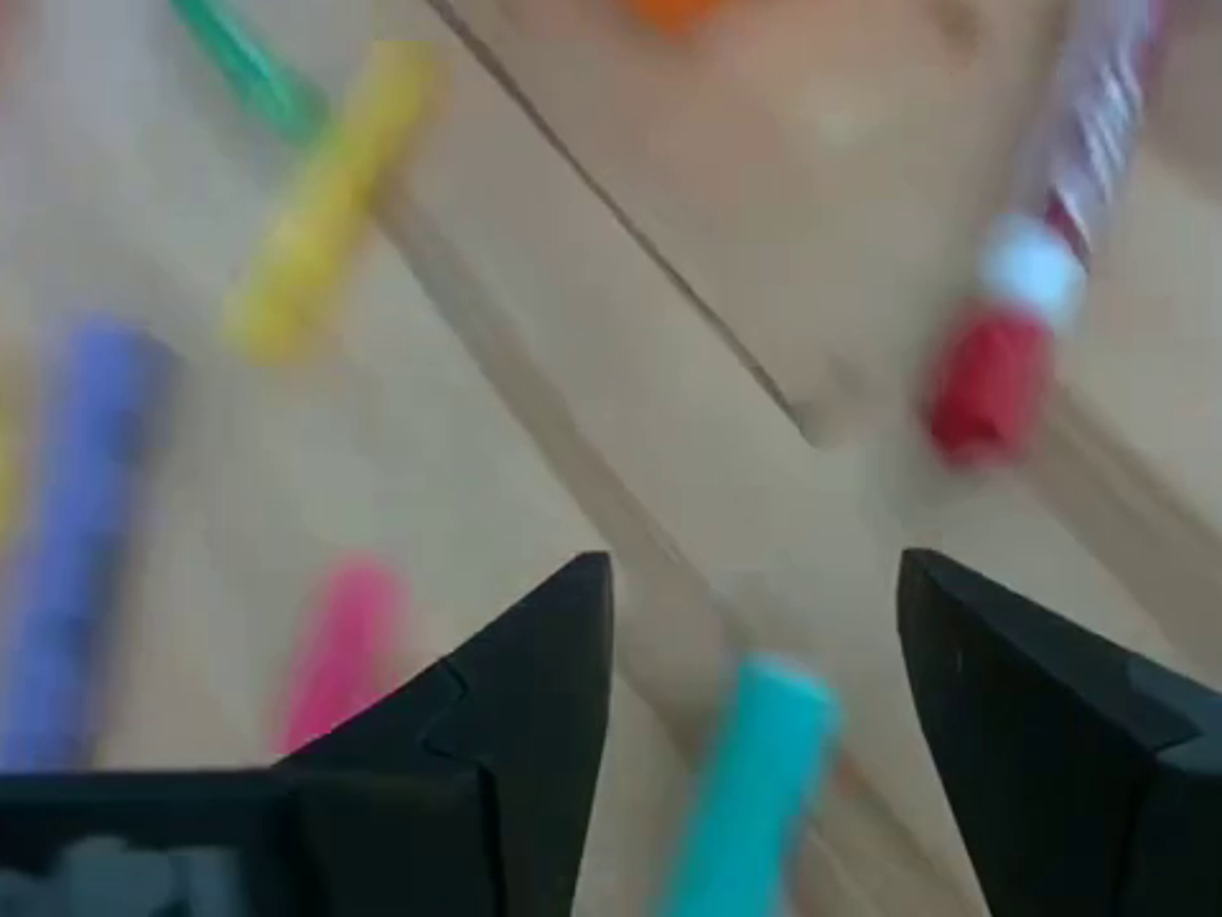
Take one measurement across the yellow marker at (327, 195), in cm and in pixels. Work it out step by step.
Physical span ≈ 1.8 cm
Edges: (299, 180), (366, 216)
Span in the image = √((366 - 299)² + (216 - 180)²) = 76 px
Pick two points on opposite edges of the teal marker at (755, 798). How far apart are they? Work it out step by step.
Physical span ≈ 1.8 cm
Edges: (704, 782), (803, 814)
Span in the image = √((803 - 704)² + (814 - 782)²) = 104 px
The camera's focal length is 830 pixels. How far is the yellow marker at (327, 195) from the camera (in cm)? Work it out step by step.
Depth = focal length × physical span / span in the image = 830 × 1.8 / 76 = 19.7 cm
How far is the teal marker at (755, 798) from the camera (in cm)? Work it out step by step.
Depth = focal length × physical span / span in the image = 830 × 1.8 / 104 = 14.4 cm
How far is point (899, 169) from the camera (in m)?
0.172
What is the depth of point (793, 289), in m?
0.174
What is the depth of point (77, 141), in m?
0.224
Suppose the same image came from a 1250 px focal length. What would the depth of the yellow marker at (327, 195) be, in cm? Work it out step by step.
Depth = focal length × physical span / span in the image = 1250 × 1.8 / 76 = 29.6 cm
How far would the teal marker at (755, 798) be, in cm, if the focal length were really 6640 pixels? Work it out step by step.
Depth = focal length × physical span / span in the image = 6640 × 1.8 / 104 = 114.9 cm
